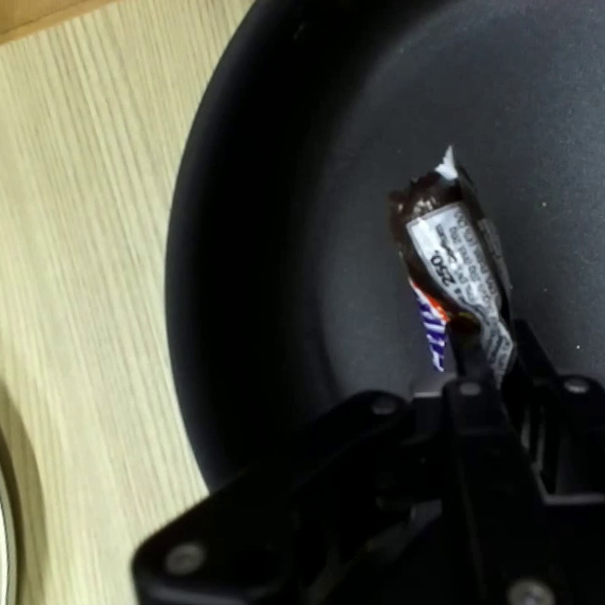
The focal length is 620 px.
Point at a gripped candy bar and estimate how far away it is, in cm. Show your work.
Position in the image: (444, 236)
Edge pixels: (411, 285), (502, 256)
Size in the image = √((502 − 411)² + (285 − 256)²) = 96 px
Real size ≈ 2.5 cm
Distance = focal length × real size / size in the image = 620 × 2.5 / 96 = 16.1 cm
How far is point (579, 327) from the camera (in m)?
0.222
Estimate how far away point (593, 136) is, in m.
0.219
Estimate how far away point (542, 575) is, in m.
0.072
